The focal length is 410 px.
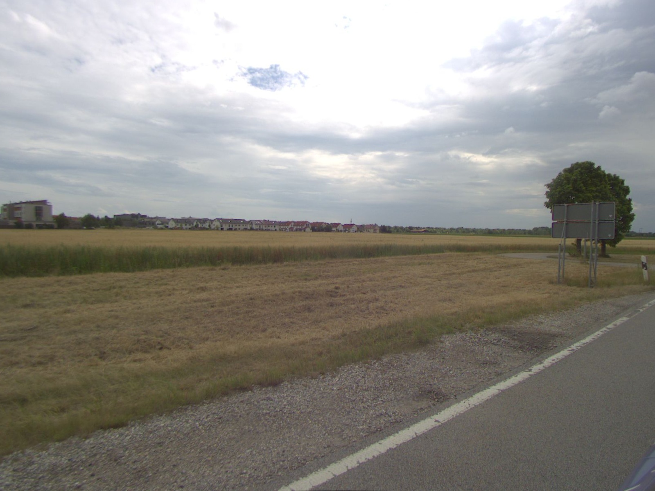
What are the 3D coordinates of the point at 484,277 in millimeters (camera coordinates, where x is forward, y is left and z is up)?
(16014, -6248, -1234)

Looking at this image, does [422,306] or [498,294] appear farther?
[498,294]

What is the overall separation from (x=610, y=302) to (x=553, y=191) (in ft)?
97.7

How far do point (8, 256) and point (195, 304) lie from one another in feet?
29.6

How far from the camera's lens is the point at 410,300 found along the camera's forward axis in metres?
10.1

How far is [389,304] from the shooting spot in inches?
368

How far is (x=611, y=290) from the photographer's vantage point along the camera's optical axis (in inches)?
454

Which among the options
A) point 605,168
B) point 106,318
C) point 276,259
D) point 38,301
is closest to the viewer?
point 106,318

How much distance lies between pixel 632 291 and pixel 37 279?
17565mm

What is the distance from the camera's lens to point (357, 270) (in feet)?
57.7

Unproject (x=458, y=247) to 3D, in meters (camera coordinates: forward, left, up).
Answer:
(39.79, -12.98, -0.18)

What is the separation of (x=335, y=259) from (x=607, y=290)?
13703 mm

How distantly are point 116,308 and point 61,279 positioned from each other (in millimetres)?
5243

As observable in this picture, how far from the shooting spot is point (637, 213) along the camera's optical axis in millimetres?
37170

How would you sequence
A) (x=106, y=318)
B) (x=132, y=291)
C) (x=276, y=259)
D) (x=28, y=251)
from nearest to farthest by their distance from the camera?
1. (x=106, y=318)
2. (x=132, y=291)
3. (x=28, y=251)
4. (x=276, y=259)

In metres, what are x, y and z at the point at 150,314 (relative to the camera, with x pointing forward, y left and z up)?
(8.03, 3.44, -1.29)

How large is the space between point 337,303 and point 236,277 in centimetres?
600

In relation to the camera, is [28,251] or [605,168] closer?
[28,251]

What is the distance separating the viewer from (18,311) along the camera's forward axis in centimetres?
812

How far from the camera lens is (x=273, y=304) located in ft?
29.8

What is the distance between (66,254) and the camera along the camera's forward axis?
15108 millimetres

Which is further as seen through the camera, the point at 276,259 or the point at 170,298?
the point at 276,259

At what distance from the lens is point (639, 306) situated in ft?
28.9
